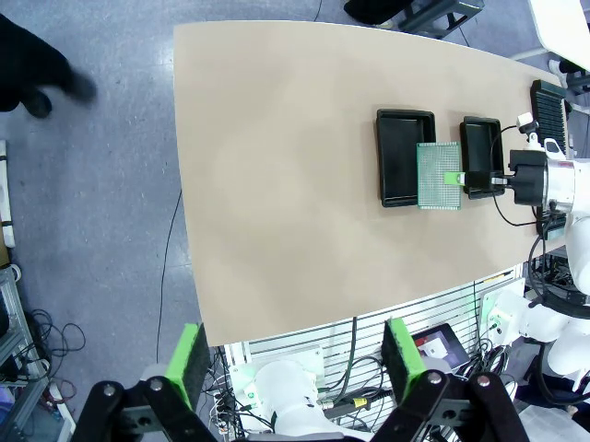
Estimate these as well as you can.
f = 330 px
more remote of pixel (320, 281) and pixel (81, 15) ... pixel (81, 15)
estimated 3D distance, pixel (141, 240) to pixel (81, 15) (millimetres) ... 1120
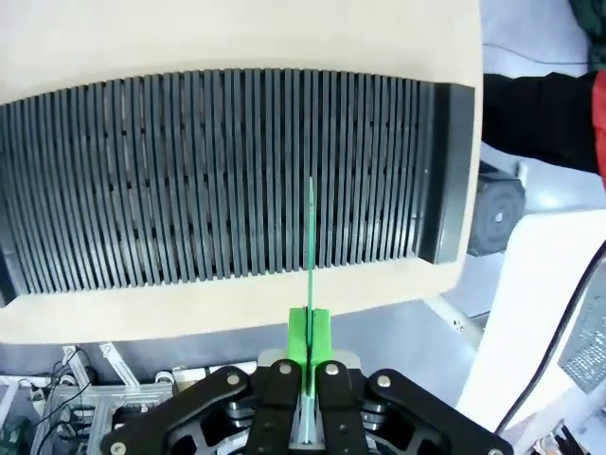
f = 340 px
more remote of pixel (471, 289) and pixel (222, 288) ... pixel (471, 289)
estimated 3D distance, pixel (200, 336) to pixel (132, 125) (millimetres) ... 1285
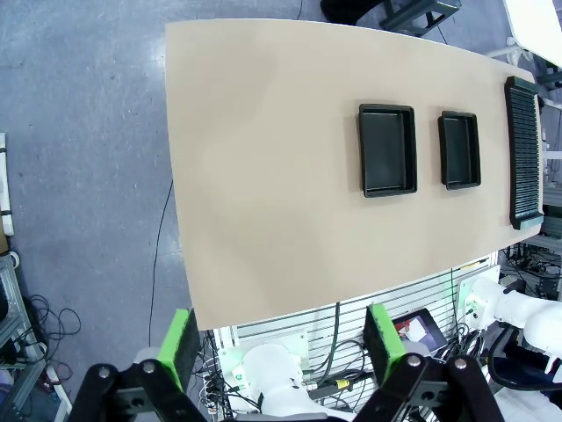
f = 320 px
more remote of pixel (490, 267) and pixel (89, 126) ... pixel (89, 126)
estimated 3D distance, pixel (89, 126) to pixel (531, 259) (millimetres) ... 3122
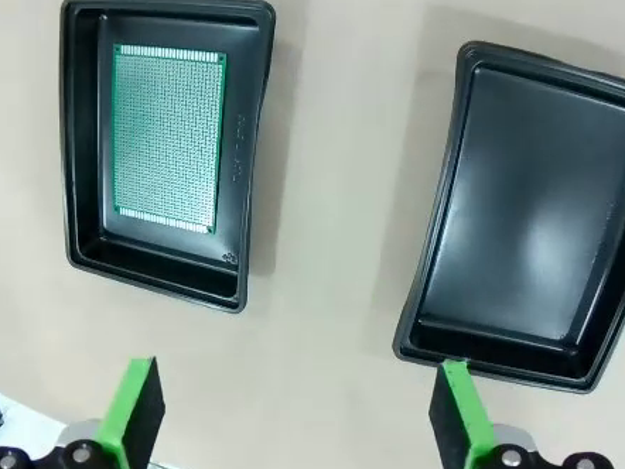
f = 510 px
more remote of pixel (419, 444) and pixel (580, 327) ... pixel (419, 444)
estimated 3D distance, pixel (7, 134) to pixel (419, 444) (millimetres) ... 405
